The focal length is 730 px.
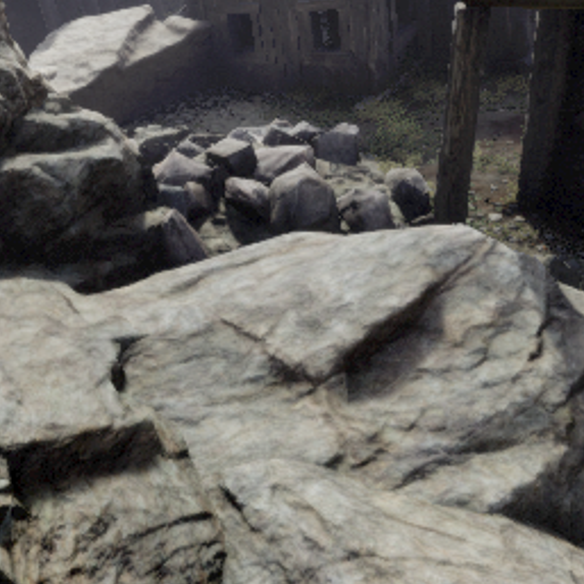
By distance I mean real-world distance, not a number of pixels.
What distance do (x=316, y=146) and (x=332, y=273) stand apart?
5409 millimetres

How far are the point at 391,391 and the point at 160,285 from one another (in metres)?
3.08

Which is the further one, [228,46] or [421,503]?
[228,46]

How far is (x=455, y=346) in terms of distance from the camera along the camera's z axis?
732cm

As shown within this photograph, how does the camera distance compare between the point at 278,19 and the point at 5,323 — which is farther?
the point at 278,19

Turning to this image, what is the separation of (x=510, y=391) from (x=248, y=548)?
2952 millimetres

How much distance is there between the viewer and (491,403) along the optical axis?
681 cm

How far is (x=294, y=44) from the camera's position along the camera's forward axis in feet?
55.8

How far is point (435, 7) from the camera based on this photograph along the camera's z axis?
56.9ft

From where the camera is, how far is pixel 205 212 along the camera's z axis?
36.9 feet

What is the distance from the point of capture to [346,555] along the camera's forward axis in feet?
16.6

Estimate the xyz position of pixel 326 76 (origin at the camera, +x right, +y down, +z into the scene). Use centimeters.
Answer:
(69, -498, 1707)

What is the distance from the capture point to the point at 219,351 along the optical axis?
7181mm

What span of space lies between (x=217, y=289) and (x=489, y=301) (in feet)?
9.32

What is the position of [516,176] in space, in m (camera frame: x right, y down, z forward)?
(3.73, -1.96, 12.91)

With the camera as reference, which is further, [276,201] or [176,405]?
[276,201]

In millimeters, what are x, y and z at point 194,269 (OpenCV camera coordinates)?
(-1220, -272, 8702)

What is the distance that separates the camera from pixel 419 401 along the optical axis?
22.4ft

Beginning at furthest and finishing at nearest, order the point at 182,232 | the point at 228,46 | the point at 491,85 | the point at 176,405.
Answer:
the point at 228,46 > the point at 491,85 > the point at 182,232 > the point at 176,405

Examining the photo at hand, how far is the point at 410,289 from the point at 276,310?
4.47ft

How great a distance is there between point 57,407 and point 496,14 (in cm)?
1459

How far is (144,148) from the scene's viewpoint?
13.3m

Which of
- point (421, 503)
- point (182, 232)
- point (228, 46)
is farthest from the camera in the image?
point (228, 46)
